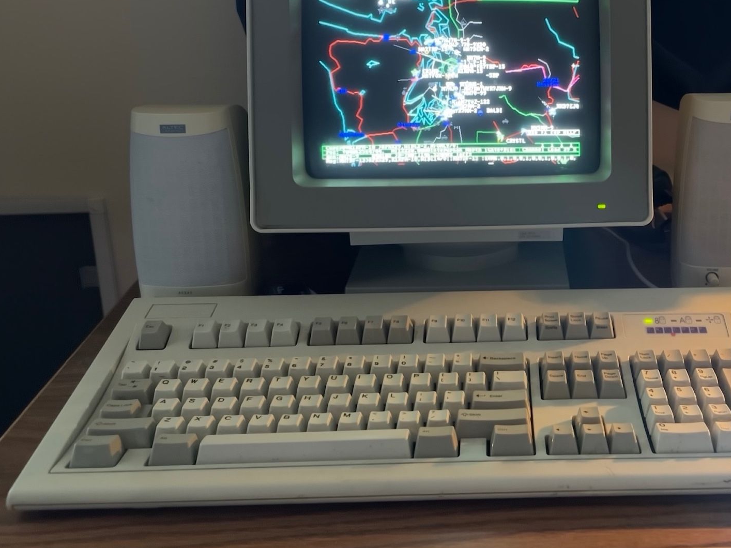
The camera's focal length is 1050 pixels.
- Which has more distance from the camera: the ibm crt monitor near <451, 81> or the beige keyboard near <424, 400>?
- I'd go with the ibm crt monitor.
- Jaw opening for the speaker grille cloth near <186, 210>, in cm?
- Close to 9.4 centimeters.
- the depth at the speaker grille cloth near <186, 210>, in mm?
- It's 885 millimeters away.
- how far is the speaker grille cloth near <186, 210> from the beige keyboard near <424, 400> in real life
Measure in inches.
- Looks like 11.6 inches.
